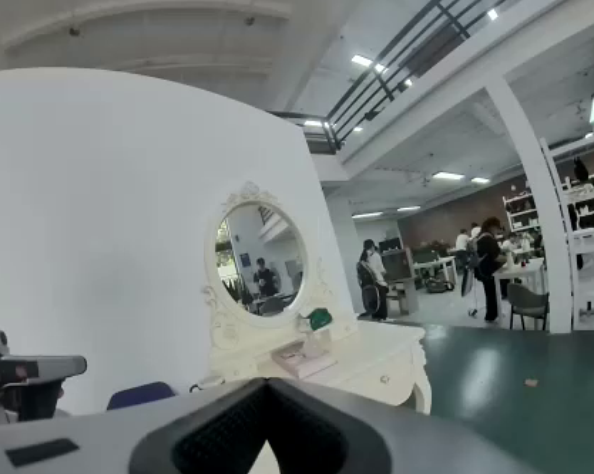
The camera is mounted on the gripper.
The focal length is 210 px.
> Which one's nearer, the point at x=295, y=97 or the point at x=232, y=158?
The point at x=232, y=158 is nearer.
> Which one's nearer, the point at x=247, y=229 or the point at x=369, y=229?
The point at x=247, y=229 is nearer.
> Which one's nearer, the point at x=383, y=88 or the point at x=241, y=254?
The point at x=241, y=254 is nearer.
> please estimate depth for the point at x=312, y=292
Looks like 105.6 centimeters.
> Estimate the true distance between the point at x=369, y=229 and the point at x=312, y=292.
Straight line: 492.3 centimeters.
